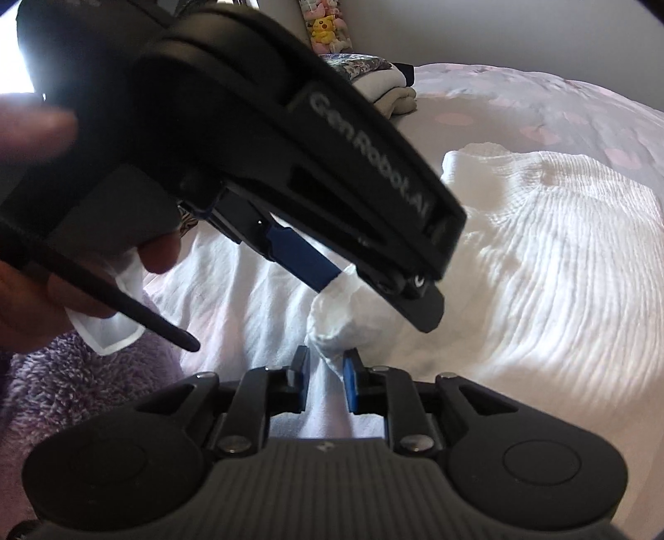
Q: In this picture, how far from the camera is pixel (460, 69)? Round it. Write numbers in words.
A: Seventy-nine centimetres
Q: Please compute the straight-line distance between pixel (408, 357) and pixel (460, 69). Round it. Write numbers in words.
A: One hundred five centimetres
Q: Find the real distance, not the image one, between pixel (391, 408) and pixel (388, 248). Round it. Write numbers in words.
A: Four centimetres
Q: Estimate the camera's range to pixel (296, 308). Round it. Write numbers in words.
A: Twenty-four centimetres
